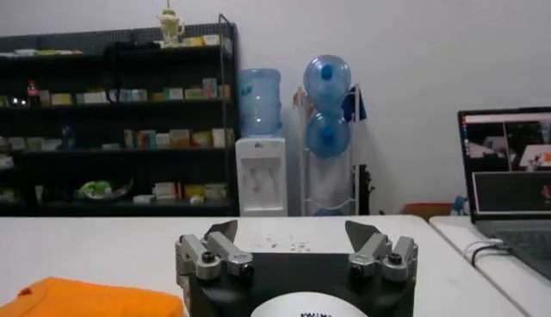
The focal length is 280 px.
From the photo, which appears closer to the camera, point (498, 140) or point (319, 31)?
point (498, 140)

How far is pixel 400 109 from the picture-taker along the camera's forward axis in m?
1.95

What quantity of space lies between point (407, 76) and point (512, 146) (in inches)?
57.28

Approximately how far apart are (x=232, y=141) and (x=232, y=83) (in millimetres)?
409

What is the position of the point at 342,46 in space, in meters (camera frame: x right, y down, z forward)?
(0.433, -0.773, 1.914)

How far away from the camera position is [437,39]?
1855 mm

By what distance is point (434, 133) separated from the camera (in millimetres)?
1953

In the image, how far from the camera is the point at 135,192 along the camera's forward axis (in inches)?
83.84

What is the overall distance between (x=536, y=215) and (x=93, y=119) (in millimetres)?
2510

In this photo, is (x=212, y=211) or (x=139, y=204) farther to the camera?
(x=212, y=211)

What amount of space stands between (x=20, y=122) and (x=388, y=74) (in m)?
2.78

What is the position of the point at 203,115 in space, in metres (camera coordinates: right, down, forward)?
(-0.547, -0.319, 2.053)

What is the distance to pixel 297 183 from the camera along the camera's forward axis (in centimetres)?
207.7

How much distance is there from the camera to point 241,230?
642 mm

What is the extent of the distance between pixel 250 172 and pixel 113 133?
119.2 cm

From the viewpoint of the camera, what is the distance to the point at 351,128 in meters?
1.74

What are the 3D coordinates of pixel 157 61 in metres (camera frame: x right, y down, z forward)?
(-0.836, -0.673, 1.927)

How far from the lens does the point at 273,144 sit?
1664 millimetres

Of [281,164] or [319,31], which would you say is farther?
[319,31]

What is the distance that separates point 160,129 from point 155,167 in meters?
0.29

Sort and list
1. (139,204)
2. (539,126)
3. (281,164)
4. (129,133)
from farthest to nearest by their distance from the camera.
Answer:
(129,133) > (139,204) > (281,164) > (539,126)

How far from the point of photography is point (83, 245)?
1.962ft

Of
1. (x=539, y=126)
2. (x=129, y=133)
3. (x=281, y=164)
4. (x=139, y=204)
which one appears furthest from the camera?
(x=129, y=133)
